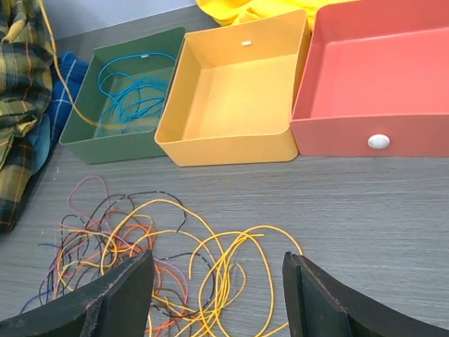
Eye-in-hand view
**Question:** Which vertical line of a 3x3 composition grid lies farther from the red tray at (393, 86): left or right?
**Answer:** left

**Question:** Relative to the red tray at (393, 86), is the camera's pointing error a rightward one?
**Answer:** no

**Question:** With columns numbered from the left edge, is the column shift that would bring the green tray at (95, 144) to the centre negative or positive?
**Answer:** positive

